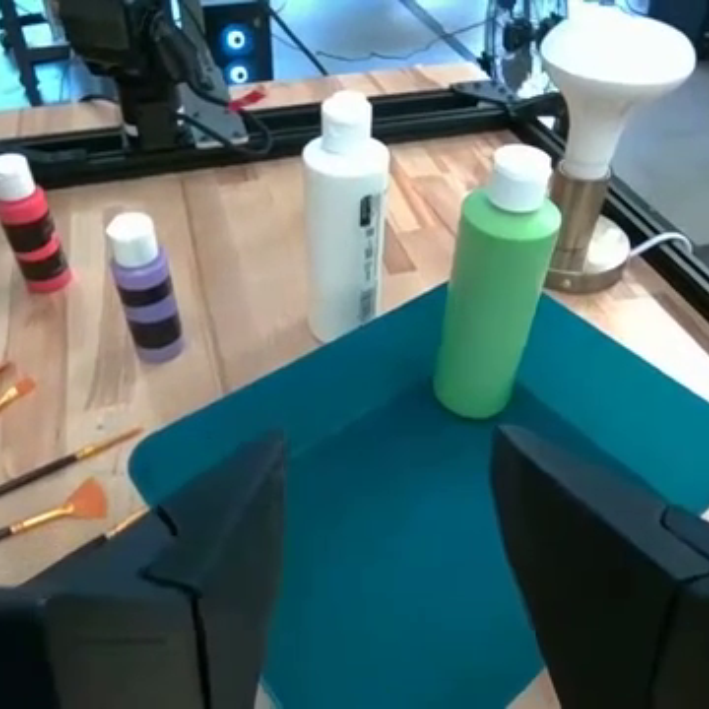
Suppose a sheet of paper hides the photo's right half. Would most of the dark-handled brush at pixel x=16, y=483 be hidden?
no
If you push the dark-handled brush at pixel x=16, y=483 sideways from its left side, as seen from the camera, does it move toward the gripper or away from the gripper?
toward the gripper
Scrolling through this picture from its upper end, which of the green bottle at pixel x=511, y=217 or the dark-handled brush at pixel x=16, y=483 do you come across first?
the green bottle
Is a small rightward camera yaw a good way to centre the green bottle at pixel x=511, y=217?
yes
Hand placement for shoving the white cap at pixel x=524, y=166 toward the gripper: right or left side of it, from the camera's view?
right
